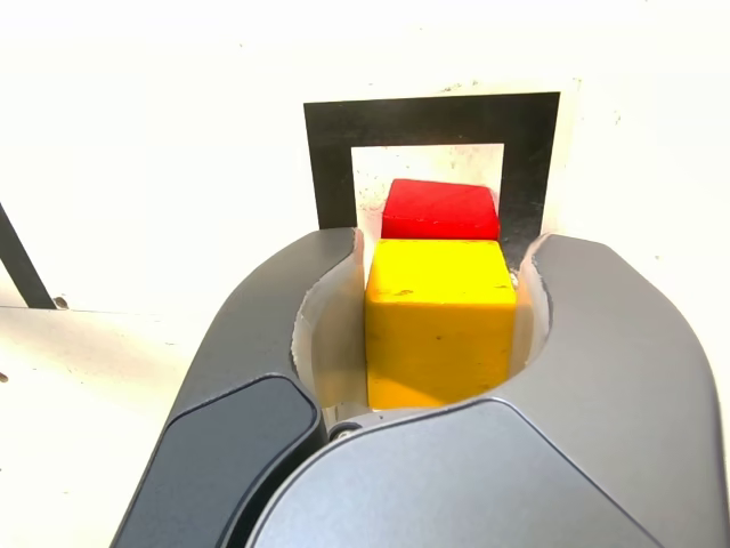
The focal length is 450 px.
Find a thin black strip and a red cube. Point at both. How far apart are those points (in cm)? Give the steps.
Thin black strip: pixel (41, 299), depth ≈ 26.2 cm
Red cube: pixel (424, 210), depth ≈ 16.1 cm
Offset in the image plane ≈ 21.7 cm
Depth offset = 26.2 - 16.1 = 10.1 cm
Total distance = sqrt(offset in the image plane^2 + depth offset^2) = sqrt(21.7^2 + 10.1^2) = 23.9 cm
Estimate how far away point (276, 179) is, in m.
0.197
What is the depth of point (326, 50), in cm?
16.7
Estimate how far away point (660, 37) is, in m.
0.147
